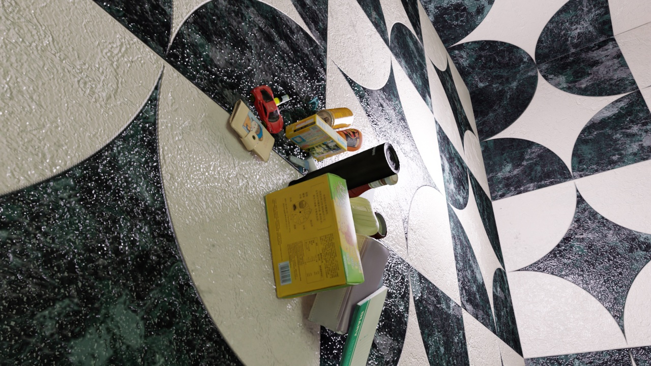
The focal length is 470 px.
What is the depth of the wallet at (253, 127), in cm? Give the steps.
Edges: (232, 110), (269, 155)
Actual span ≈ 11.8 cm
Span in pixels = sqrt((269 - 232)^2 + (155 - 110)^2) = 58 px
Depth = focal length * actual span / span in pixels = 470 * 11.8 / 58 = 95.6 cm
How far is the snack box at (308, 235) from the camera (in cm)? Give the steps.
Edges: (301, 182), (322, 291)
Actual span ≈ 21.3 cm
Span in pixels = sqrt((322 - 301)^2 + (291 - 182)^2) = 111 px
Depth = focal length * actual span / span in pixels = 470 * 21.3 / 111 = 90.2 cm
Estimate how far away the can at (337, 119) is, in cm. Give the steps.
Edges: (317, 115), (351, 111)
Actual span ≈ 9.4 cm
Span in pixels = sqrt((351 - 317)^2 + (115 - 111)^2) = 34 px
Depth = focal length * actual span / span in pixels = 470 * 9.4 / 34 = 129.9 cm
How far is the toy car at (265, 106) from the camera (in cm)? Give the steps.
Edges: (258, 86), (276, 133)
Actual span ≈ 10.9 cm
Span in pixels = sqrt((276 - 258)^2 + (133 - 86)^2) = 50 px
Depth = focal length * actual span / span in pixels = 470 * 10.9 / 50 = 102.5 cm
